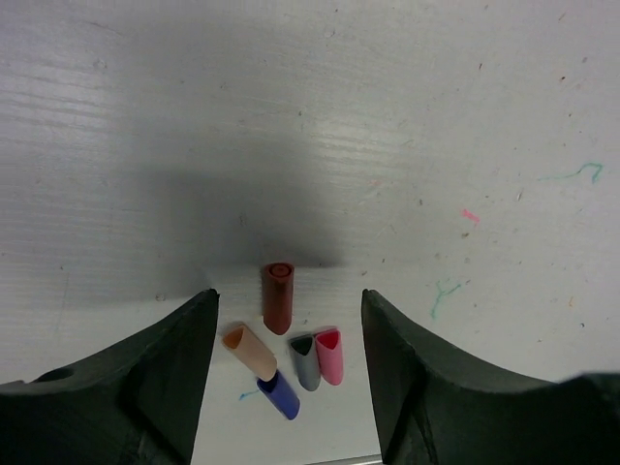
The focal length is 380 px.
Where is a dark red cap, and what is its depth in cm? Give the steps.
Pixel: (276, 273)
Opposite edges: (263, 298), (292, 298)
Size in pixels = 292 − 263 = 29 px
Real size ≈ 1.2 cm
Distance = focal length × real size ÷ size in pixels = 380 × 1.2 ÷ 29 = 15.7 cm
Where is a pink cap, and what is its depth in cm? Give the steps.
Pixel: (327, 339)
Opposite edges: (319, 358), (342, 356)
Size in pixels = √((342 − 319)² + (358 − 356)²) = 23 px
Real size ≈ 1.1 cm
Distance = focal length × real size ÷ size in pixels = 380 × 1.1 ÷ 23 = 18.2 cm
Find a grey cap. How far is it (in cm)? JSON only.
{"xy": [302, 346], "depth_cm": 17.9}
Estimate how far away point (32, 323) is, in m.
0.14
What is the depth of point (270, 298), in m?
0.16
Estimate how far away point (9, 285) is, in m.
0.13
